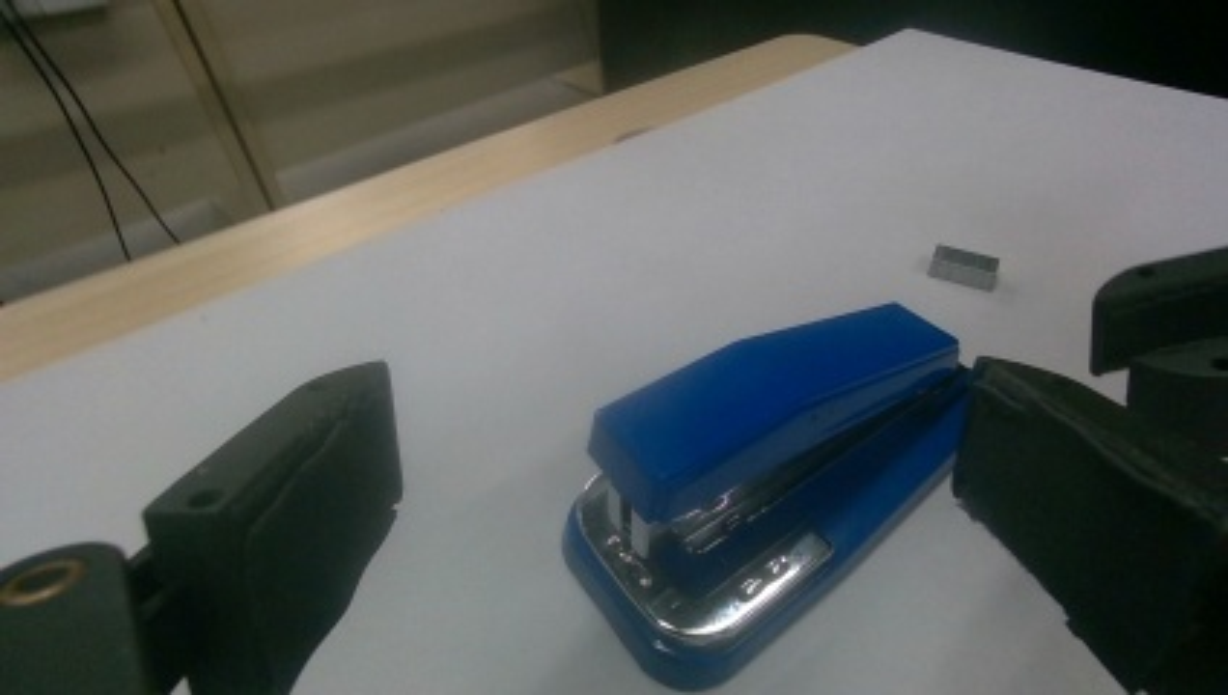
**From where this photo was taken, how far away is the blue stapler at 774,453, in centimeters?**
13.6 cm

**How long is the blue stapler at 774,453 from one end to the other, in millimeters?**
117 mm

